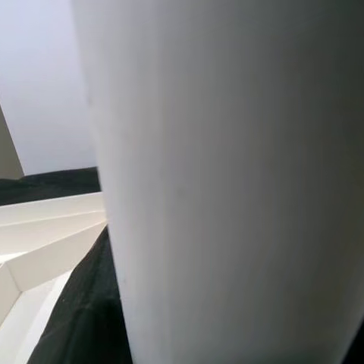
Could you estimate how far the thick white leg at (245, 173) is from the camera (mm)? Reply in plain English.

The distance between the lens and the thick white leg at (245, 173) is 45 mm.

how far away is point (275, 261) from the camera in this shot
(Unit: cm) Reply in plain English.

From the viewpoint of this photo, point (275, 261) is 5.1 cm away.

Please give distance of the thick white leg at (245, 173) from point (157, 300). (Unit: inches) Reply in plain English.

As the crow flies, the thick white leg at (245, 173) to point (157, 300) is 1.3 in.

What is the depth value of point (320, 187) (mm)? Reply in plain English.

The distance between the lens and point (320, 187) is 45 mm.

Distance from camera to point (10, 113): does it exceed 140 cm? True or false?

False.

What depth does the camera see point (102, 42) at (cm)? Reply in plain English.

The range from the camera to point (102, 42) is 4.4 cm.

